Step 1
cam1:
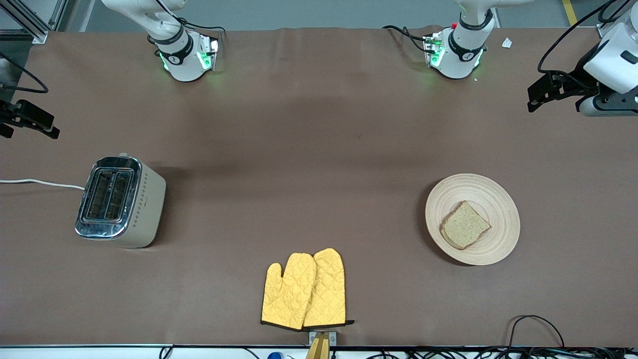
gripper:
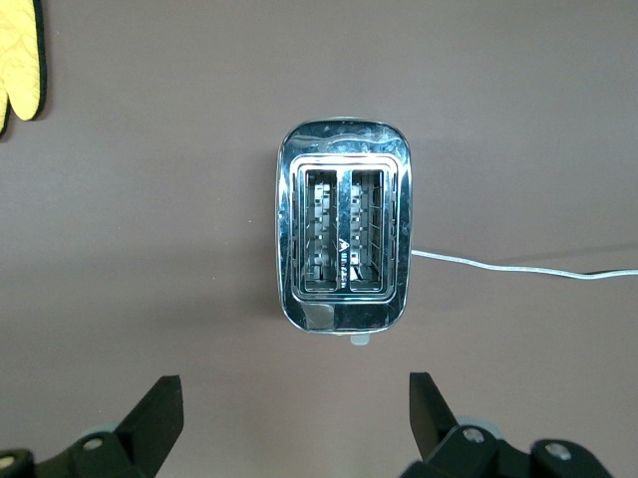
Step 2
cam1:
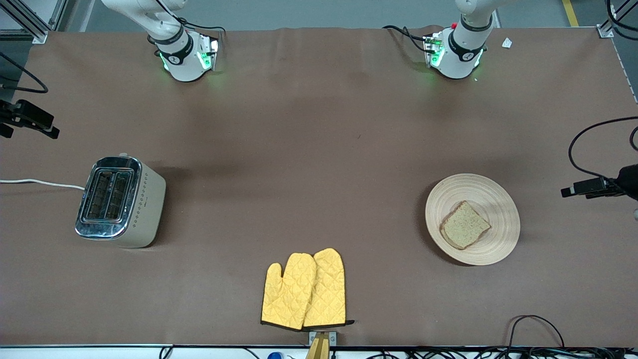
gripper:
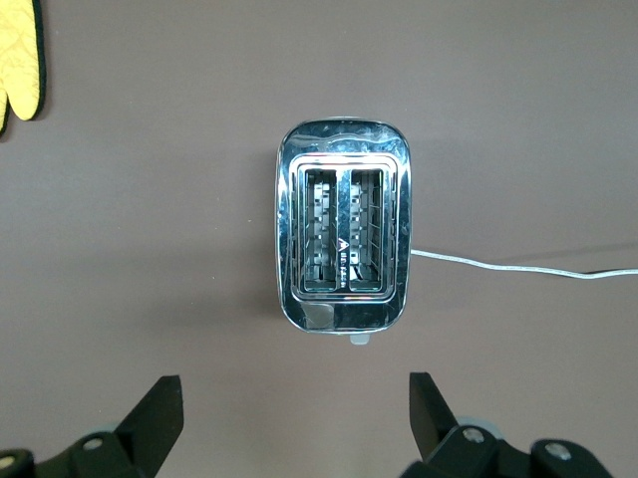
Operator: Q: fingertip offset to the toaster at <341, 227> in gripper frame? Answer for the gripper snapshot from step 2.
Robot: 3.6 centimeters right, 4.2 centimeters up, 27.9 centimeters forward
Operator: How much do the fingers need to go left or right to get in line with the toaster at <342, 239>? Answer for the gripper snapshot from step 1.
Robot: 3.7 centimeters right
